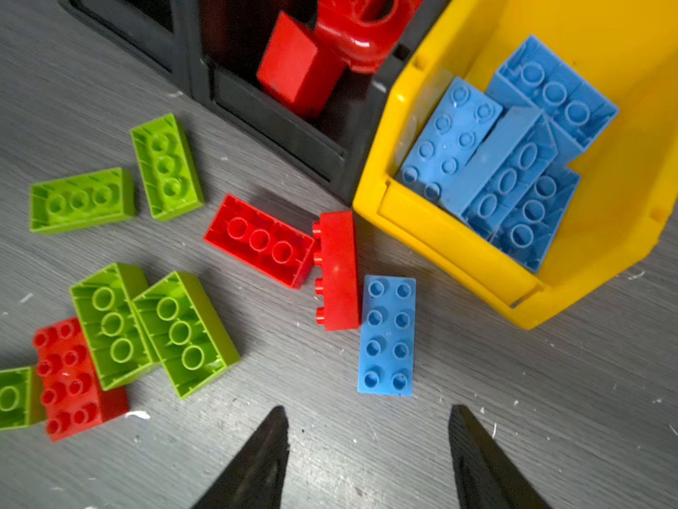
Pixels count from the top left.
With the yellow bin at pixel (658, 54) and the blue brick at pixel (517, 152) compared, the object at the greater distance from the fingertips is the yellow bin.
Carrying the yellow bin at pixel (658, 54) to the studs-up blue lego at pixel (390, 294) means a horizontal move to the left in the frame.
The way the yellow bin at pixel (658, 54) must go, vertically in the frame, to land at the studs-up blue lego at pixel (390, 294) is down.
